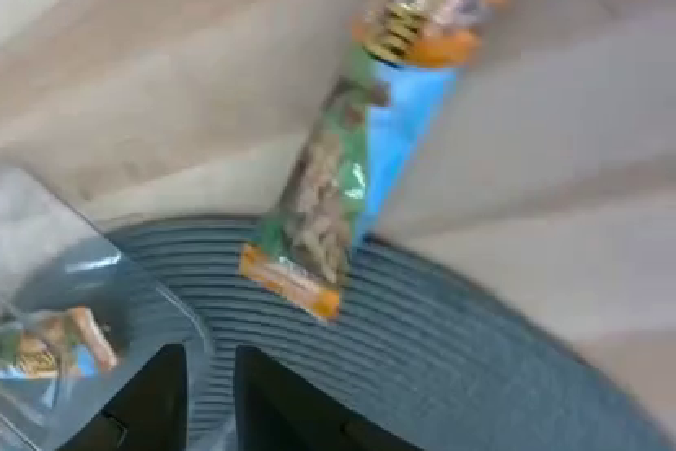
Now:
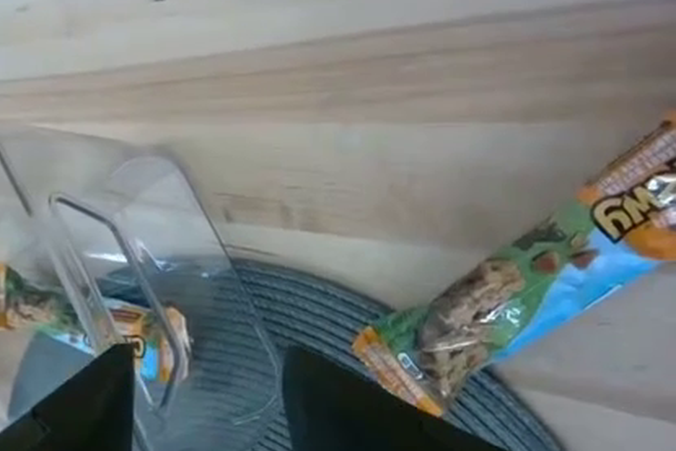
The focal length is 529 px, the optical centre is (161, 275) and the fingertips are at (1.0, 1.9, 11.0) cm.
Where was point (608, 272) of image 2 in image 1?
[413, 98]
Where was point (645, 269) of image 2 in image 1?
[446, 80]
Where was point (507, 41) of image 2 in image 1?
out of view
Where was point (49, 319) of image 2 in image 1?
out of view
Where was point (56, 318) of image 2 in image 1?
out of view
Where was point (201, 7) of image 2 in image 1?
out of view
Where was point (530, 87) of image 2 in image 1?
out of view
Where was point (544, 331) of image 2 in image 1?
[392, 178]
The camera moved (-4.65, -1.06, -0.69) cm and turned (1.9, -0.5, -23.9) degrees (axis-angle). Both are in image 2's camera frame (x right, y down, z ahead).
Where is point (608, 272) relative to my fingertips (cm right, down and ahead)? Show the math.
In image 1: (413, 98)
Lens distortion: small
Without the rotation = (413, 98) rotated by (-1.9, 0.5, 23.9) degrees = (463, 233)
Shift in x = 463 - 608 = -145 px
Pixels from centre = 463 - 161 = 302 px
Depth = (focal length * move right - pixels from centre * move ahead) / shift = (529 * (-4.65) - 302 * (-0.69)) / (-145) = (-2459.85 - (-208.38)) / (-145) = -2251.47 / (-145) = 15.5 cm
Right of the camera ≈ 13.3 cm
Down from the camera ≈ -0.1 cm
From the fingertips = (right, down, depth) - fingertips = (13.3, -0.1, 15.5) - (1.0, 1.9, 11.0) = (12.3, -2.0, 4.5) cm
Between the fingers? no
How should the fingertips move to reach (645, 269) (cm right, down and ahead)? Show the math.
In image 1: (446, 80)
Lens distortion: small
Without the rotation = (446, 80) rotated by (-1.9, 0.5, 23.9) degrees = (501, 230)
Shift in x = 501 - 645 = -144 px
Pixels from centre = 501 - 161 = 340 px
Depth = (focal length * move right - pixels from centre * move ahead) / shift = (529 * (-4.65) - 340 * (-0.69)) / (-144) = (-2459.85 - (-234.6)) / (-144) = -2225.25 / (-144) = 15.5 cm
Right of the camera ≈ 14.4 cm
Down from the camera ≈ -0.2 cm
From the fingertips = (right, down, depth) - fingertips = (14.4, -0.2, 15.5) - (1.0, 1.9, 11.0) = (13.4, -2.1, 4.5) cm
Between the fingers? no
